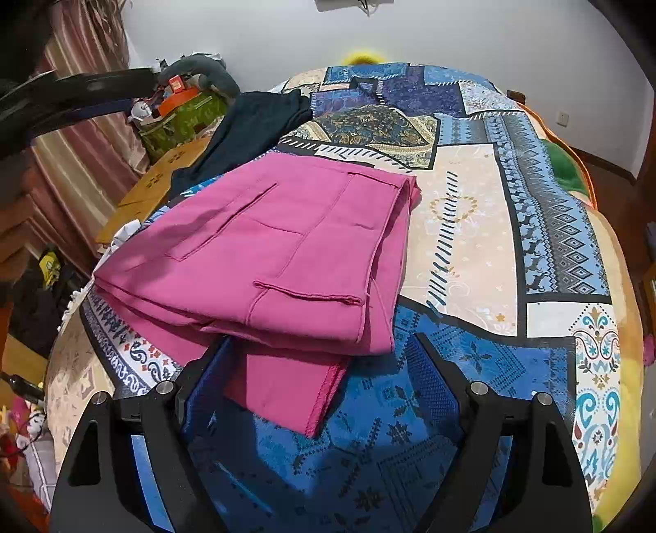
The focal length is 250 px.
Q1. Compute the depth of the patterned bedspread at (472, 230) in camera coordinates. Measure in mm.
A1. 196 mm

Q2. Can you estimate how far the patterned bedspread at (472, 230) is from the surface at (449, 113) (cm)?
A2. 36.0 cm

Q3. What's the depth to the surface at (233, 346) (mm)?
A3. 106 mm

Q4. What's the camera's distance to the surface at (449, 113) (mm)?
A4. 386 mm

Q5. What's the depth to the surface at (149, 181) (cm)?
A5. 70.5 cm

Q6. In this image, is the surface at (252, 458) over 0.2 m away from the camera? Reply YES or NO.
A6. NO

